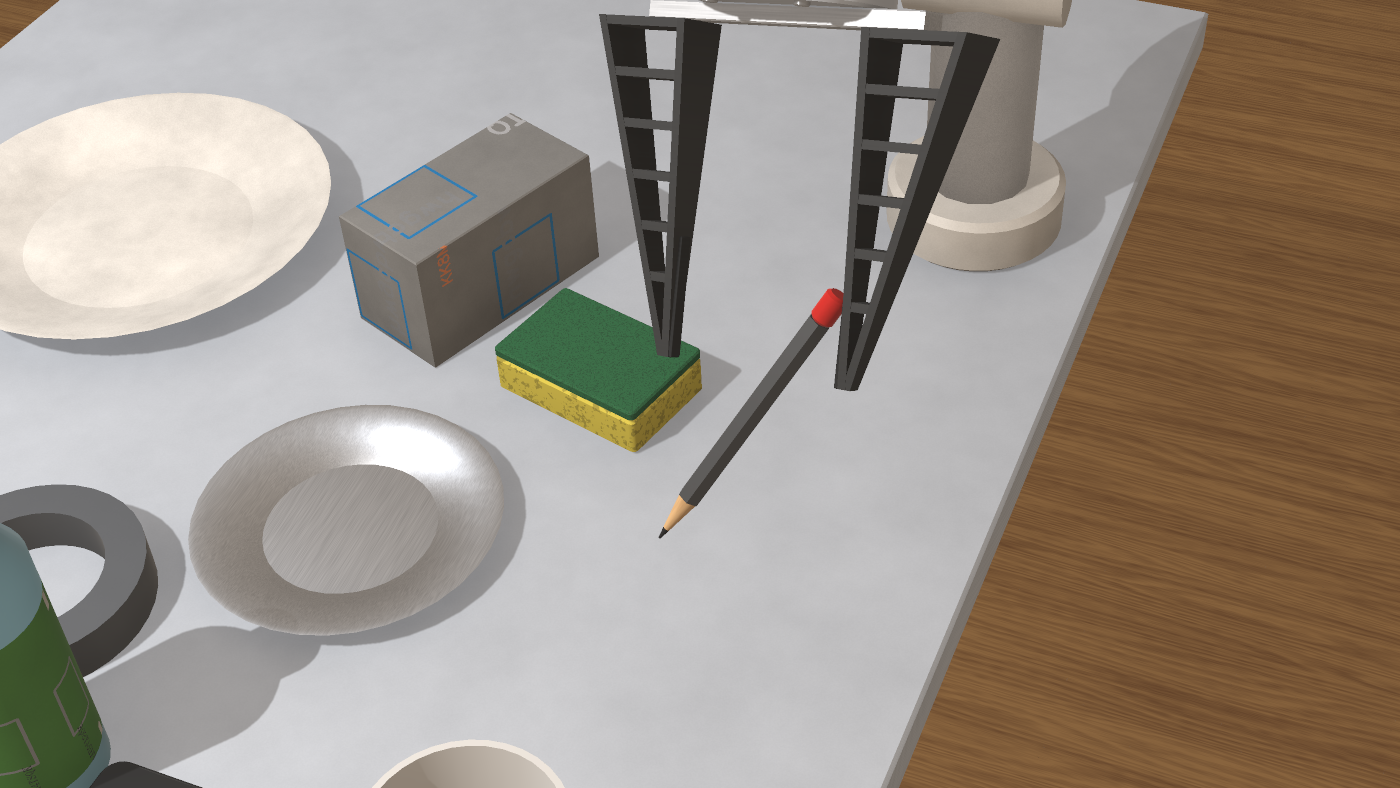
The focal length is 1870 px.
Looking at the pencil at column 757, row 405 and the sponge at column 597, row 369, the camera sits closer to the pencil.
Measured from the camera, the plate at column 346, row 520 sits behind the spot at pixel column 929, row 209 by 388 millimeters.
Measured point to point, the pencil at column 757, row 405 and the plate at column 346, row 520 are 412 millimeters apart.
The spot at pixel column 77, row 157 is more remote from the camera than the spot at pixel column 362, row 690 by 302 millimeters.
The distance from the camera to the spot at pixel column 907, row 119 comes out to 1181 millimeters.
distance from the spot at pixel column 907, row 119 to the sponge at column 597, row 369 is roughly 319 millimeters
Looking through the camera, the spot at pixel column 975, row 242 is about 1050 millimeters away.
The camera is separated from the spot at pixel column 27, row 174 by 1153 millimeters.
